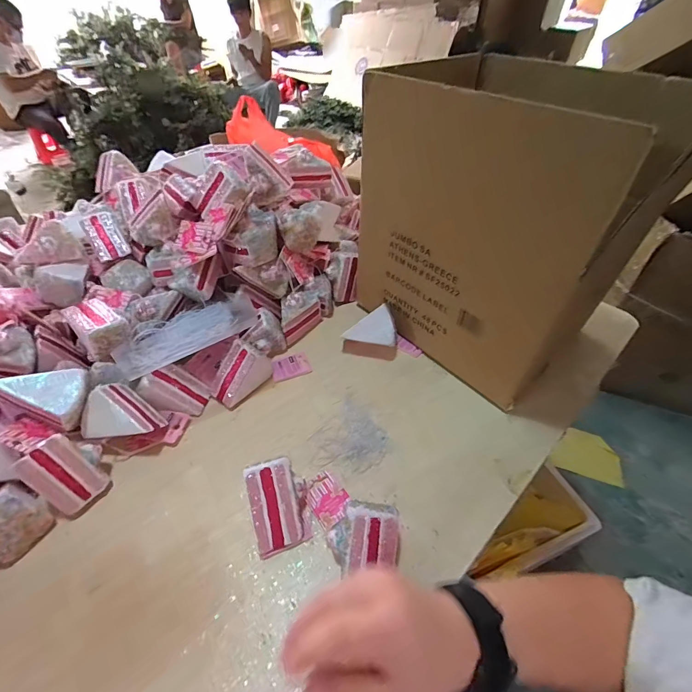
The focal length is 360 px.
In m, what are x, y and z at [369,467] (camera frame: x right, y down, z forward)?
(0.029, 0.154, 0.455)

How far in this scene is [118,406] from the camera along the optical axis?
0.441 meters

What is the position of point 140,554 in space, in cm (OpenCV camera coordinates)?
(-22.2, 22.5, 38.9)

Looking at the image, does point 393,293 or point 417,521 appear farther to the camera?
point 393,293

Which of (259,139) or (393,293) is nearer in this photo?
(393,293)

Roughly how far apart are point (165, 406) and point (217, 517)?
0.168 meters

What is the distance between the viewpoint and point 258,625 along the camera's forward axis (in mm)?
343

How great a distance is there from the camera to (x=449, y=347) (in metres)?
0.554

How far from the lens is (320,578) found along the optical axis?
369 millimetres

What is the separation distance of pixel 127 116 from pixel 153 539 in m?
2.600

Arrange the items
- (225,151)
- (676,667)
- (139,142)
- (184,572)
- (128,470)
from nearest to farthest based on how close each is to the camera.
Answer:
(676,667), (184,572), (128,470), (225,151), (139,142)

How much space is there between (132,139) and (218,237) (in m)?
2.369

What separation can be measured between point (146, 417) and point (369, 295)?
396mm

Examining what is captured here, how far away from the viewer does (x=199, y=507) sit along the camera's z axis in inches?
16.44

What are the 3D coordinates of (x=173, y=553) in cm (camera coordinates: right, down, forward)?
(-18.7, 22.4, 38.9)

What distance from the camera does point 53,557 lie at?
1.259 ft

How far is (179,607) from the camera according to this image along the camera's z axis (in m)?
0.355

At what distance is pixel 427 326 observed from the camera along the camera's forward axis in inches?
22.19

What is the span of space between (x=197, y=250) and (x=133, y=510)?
1.201ft

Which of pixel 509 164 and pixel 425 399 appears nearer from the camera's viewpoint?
pixel 509 164

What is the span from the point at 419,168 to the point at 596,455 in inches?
55.23

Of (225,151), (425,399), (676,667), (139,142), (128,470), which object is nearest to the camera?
(676,667)

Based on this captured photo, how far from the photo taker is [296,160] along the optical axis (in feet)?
2.346
